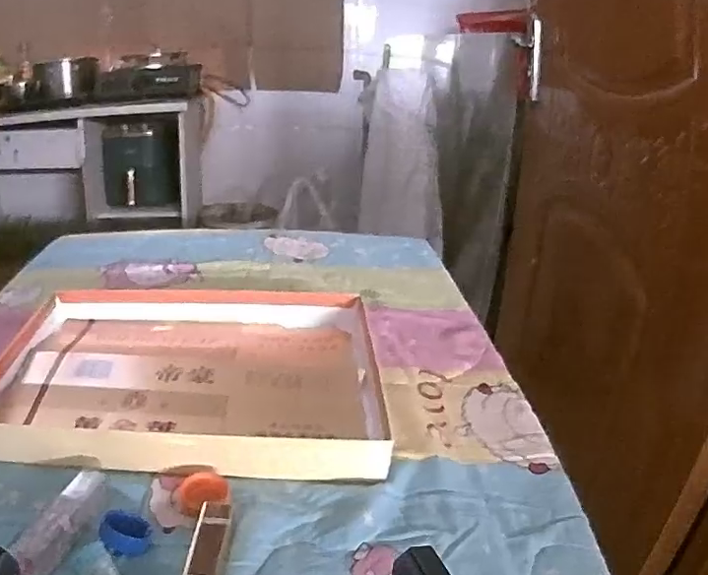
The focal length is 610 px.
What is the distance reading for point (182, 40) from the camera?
212.9cm

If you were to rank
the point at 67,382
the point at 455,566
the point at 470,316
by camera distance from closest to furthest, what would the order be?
the point at 455,566
the point at 67,382
the point at 470,316

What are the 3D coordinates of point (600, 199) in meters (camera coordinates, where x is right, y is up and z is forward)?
(0.395, 0.149, 0.907)

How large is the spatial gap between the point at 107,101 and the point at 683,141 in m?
1.59

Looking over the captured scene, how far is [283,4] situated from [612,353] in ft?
6.03

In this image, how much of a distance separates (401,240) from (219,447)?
561 mm

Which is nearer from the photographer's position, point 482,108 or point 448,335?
point 448,335

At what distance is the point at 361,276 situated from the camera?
722 mm

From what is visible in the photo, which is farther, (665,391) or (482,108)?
(482,108)

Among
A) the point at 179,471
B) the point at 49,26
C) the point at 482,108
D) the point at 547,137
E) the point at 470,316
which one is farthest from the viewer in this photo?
the point at 49,26

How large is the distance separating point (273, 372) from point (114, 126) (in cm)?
164.4

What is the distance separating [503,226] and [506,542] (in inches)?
47.52

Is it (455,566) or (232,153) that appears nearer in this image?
(455,566)

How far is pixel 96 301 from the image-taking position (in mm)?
551

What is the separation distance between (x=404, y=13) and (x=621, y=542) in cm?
202.5

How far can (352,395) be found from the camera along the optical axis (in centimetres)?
47.1

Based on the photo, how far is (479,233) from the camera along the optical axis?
174.6 centimetres

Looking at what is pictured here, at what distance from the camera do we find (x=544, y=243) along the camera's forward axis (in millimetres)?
1162

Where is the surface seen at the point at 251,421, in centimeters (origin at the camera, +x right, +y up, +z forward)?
(-7.3, -9.7, 42.7)

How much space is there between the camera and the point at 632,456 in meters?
0.74

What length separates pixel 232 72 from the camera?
7.202ft

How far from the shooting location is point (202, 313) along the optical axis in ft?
1.85

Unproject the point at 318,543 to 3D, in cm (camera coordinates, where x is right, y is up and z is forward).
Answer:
(-1.7, -14.5, 32.5)
